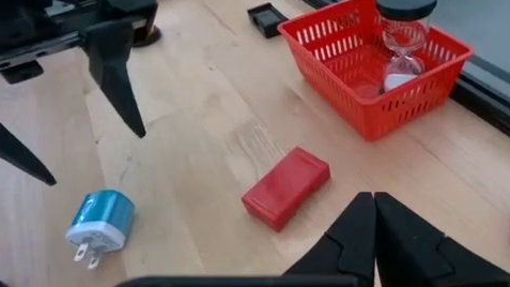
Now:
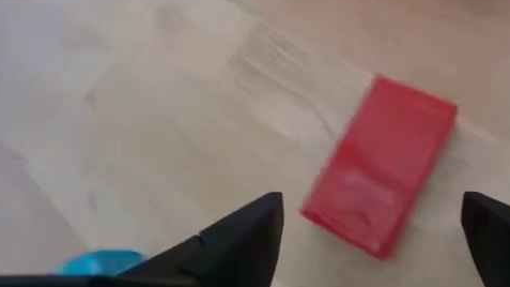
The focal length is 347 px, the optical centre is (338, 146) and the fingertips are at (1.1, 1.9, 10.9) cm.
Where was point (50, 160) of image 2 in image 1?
[112, 149]
